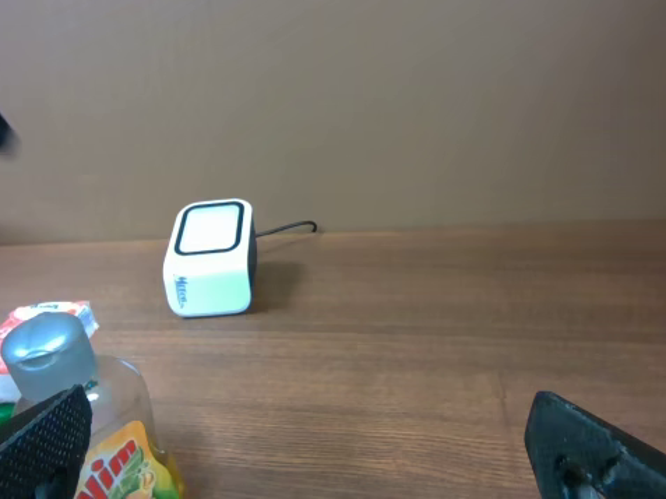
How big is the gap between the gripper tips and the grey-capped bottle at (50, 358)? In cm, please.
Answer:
12.7 cm
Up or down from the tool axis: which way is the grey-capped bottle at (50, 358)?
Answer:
down
